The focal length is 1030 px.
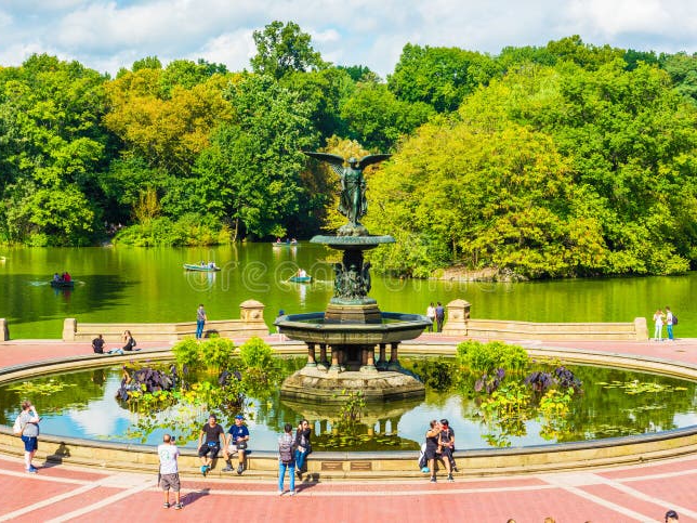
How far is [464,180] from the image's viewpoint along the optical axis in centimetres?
7511

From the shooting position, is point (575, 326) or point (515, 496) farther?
point (575, 326)

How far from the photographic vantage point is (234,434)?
20.8 meters

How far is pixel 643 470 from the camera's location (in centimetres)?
2119

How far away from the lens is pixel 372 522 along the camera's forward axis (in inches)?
701

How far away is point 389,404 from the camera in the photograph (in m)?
27.9

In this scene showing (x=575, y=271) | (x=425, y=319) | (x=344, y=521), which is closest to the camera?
(x=344, y=521)

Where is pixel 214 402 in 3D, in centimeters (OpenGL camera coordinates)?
(-350, -369, -2698)

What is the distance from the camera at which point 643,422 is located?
25.6 metres

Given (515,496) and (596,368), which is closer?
(515,496)

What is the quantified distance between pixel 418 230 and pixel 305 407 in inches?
2060

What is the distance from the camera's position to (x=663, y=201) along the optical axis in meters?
79.2

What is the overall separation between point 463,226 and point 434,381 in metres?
46.2

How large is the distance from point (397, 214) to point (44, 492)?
6003 centimetres

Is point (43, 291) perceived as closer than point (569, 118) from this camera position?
Yes

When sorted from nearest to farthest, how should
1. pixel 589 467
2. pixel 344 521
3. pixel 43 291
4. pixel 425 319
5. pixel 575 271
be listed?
pixel 344 521, pixel 589 467, pixel 425 319, pixel 43 291, pixel 575 271

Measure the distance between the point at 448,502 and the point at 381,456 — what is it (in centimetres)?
207

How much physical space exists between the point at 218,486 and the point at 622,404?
41.6 ft

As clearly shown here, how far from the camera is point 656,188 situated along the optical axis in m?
77.0

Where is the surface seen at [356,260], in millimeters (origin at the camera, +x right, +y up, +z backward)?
(235, 31, -29750)

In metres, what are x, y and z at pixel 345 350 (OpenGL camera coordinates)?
(-0.08, -2.52, -29.17)

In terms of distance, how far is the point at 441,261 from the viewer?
7767cm

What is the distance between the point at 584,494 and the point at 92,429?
12.0 metres
